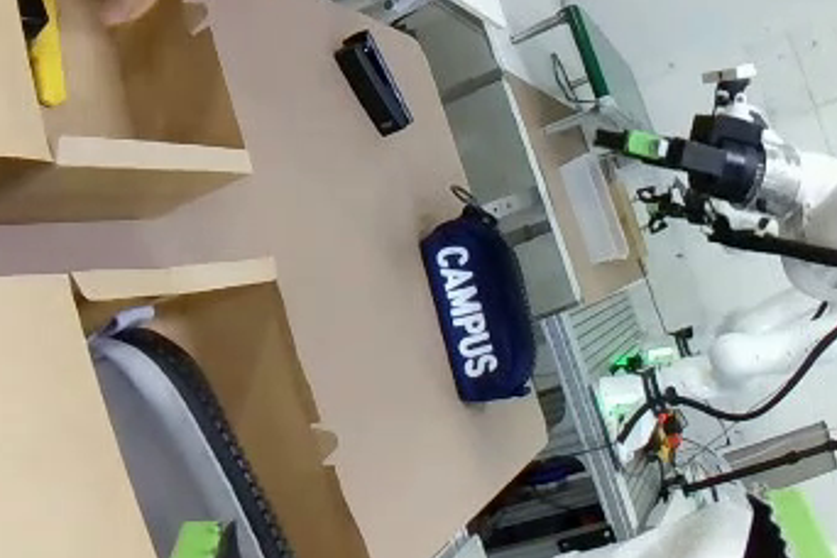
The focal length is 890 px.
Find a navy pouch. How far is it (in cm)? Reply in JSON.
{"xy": [471, 263], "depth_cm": 102.2}
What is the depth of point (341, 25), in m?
1.00
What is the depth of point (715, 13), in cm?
323.6
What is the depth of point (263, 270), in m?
0.54
